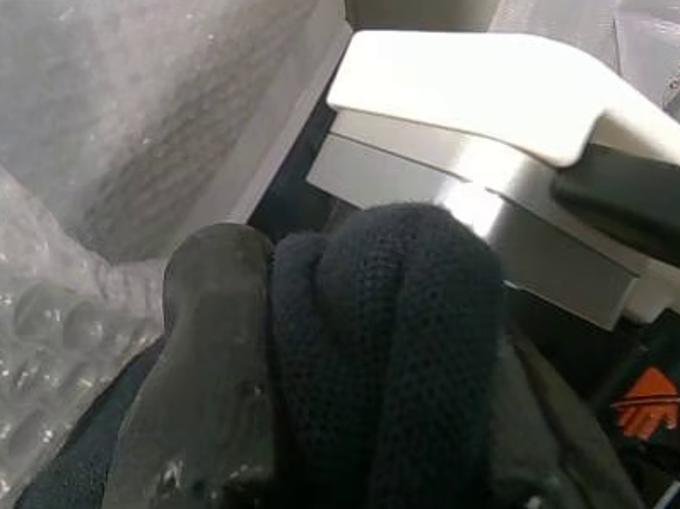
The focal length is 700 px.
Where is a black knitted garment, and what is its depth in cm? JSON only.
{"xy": [385, 330], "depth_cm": 6.2}
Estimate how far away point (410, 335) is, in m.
0.061
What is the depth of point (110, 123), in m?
0.170
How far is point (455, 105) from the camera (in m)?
0.092
